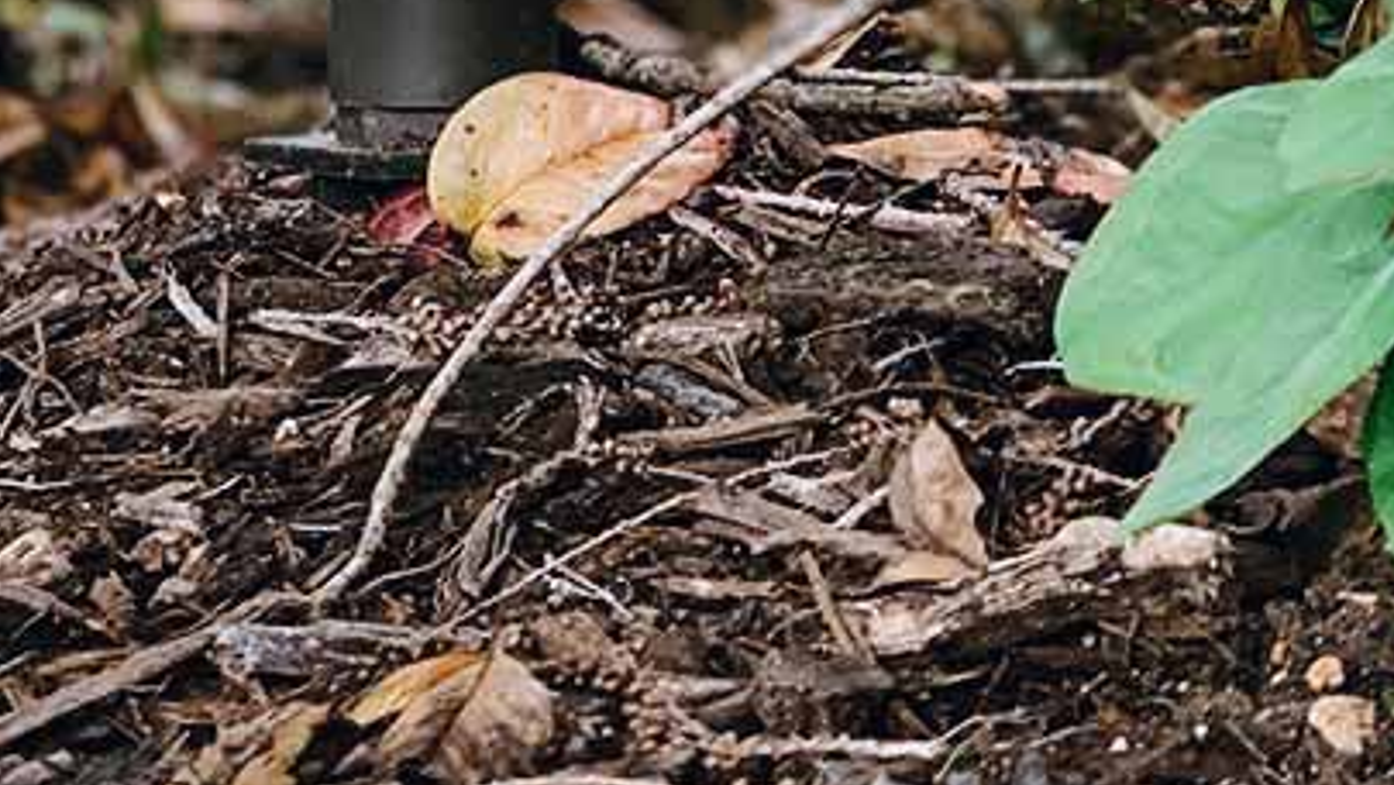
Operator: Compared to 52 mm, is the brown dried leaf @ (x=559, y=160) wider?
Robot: no
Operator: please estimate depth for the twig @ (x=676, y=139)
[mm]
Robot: About 830 mm.
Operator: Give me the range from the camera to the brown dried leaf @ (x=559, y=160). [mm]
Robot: About 907 mm from the camera.
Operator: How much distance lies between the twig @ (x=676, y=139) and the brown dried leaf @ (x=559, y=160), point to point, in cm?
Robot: Close to 7.9 cm.
